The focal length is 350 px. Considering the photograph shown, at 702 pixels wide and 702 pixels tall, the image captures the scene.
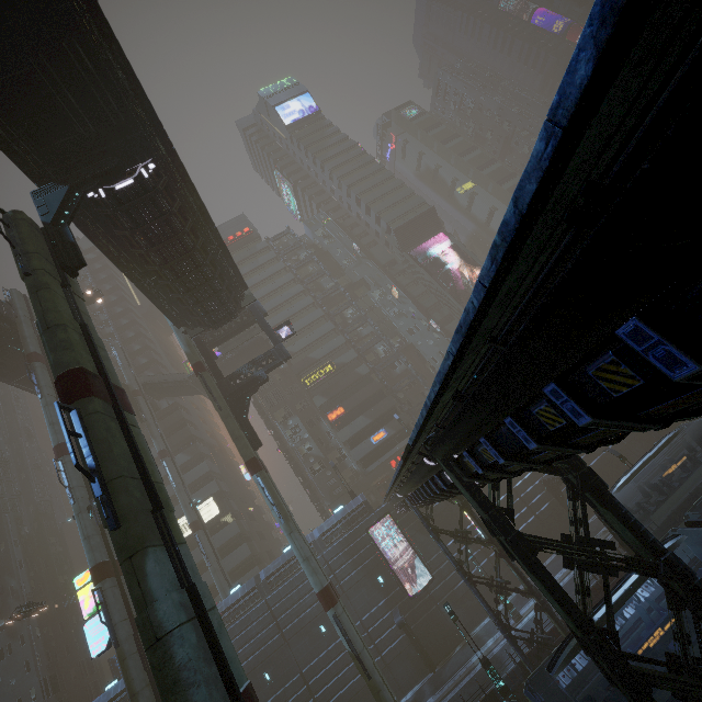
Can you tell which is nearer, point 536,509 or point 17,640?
point 536,509

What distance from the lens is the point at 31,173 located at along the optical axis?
14.7 meters

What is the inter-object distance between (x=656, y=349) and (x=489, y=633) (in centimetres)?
3369

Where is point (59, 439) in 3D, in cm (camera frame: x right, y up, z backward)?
(-2088, -633, -2517)

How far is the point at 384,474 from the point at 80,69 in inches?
1794

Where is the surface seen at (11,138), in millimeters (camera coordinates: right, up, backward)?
(-12581, 7866, -13008)

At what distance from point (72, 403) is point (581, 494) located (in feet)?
44.4

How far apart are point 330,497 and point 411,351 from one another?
2602cm

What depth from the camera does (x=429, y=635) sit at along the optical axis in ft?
96.2

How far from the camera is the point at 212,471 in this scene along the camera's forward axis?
158 feet

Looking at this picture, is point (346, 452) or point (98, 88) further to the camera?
point (346, 452)

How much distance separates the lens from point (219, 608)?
31453 mm

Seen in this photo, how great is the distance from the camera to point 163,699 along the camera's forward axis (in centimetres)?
669

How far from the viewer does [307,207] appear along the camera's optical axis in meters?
77.3

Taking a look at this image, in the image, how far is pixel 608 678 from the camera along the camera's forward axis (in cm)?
797

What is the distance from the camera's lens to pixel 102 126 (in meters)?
14.3

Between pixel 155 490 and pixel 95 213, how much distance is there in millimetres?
14177

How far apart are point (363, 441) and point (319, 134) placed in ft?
207

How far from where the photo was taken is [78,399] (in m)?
9.40

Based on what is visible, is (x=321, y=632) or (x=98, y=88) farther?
(x=321, y=632)

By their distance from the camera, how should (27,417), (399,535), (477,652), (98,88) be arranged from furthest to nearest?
(27,417) → (399,535) → (477,652) → (98,88)

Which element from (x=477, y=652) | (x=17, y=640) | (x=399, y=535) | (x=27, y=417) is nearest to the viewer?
(x=477, y=652)

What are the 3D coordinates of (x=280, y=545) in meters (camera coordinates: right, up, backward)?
(-11.37, -31.29, -56.41)
